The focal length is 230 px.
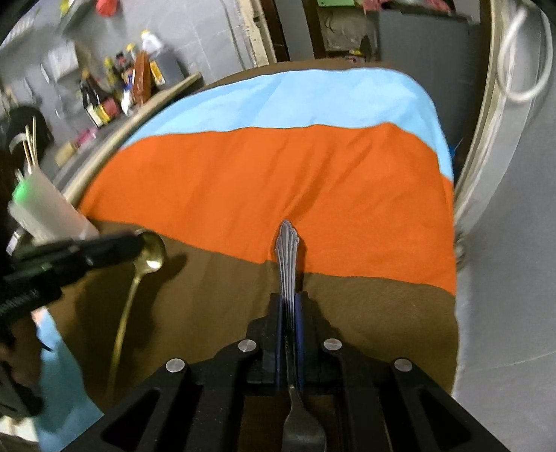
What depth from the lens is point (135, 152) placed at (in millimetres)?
299

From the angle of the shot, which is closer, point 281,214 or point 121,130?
point 281,214

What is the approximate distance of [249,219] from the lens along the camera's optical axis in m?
0.170

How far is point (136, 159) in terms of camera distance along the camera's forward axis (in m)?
0.286

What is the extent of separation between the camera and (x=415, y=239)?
132 mm

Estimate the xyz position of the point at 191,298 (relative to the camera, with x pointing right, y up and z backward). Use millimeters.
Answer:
(-57, -47, -139)

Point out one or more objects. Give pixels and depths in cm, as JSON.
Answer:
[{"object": "silver fork", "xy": [287, 258], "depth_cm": 13.2}, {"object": "gold spoon", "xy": [149, 251], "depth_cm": 13.5}]

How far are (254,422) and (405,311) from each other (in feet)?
0.332

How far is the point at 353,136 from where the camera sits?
0.647 ft

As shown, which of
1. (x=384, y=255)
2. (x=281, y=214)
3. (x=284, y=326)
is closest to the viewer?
(x=284, y=326)

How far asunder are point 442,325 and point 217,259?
150 mm

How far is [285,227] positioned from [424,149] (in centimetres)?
15.3

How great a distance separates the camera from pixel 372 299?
4.56 inches

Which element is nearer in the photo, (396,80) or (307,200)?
(307,200)

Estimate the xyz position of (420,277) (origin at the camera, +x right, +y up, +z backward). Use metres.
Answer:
(0.085, -0.030, -0.116)

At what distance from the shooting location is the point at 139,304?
14.6 cm

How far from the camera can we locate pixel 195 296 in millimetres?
140

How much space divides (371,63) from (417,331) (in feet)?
1.193
